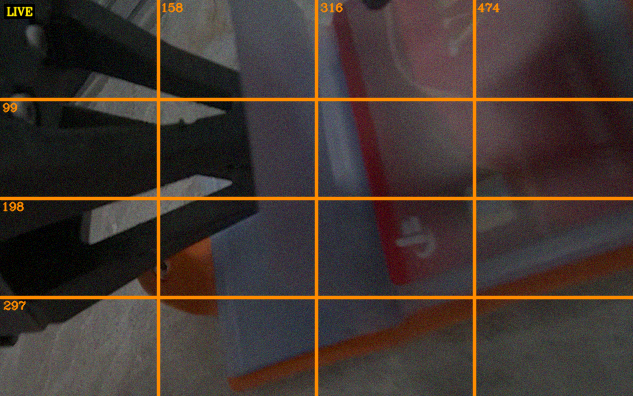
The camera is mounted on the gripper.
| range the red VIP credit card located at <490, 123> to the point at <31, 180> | 11cm |
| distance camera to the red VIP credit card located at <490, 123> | 13cm |
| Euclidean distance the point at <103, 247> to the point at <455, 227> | 9cm |
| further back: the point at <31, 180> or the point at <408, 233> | the point at <408, 233> |
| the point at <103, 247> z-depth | 12cm |
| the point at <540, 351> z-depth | 12cm |
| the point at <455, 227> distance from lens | 13cm |
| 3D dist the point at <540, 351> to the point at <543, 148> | 4cm |
